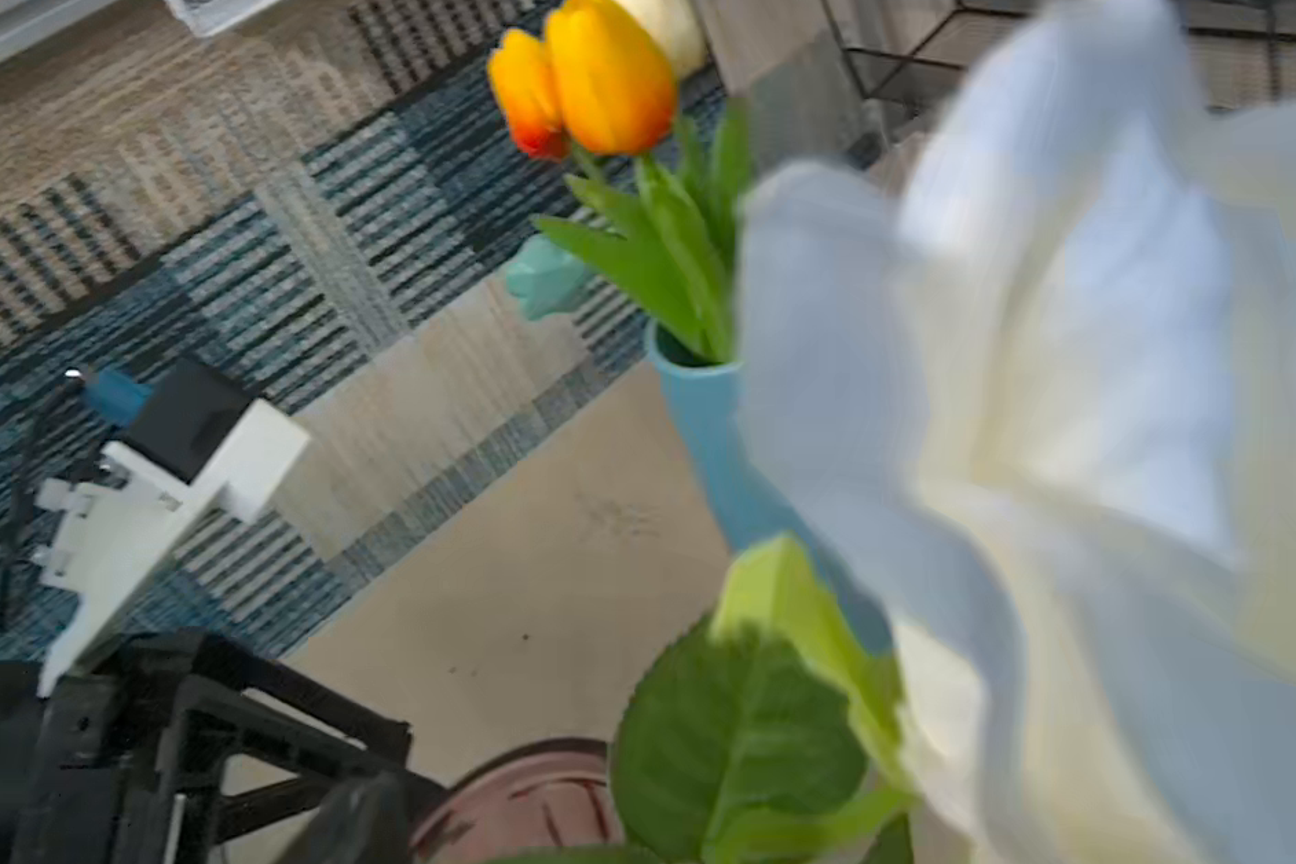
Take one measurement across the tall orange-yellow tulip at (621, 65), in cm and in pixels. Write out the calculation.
Physical size ~ 3.2 cm
Edge pixels: (556, 79), (665, 56)
Size in pixels = sqrt((665 - 556)**2 + (79 - 56)**2) = 111 px
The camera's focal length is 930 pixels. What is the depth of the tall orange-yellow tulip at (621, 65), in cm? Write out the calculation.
Depth = focal length * physical size / size in pixels = 930 * 3.2 / 111 = 26.8 cm
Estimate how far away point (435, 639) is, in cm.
60.2
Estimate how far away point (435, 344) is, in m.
0.718
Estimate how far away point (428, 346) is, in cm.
71.6
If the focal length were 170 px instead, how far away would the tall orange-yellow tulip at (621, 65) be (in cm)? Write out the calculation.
Depth = focal length * physical size / size in pixels = 170 * 3.2 / 111 = 4.9 cm
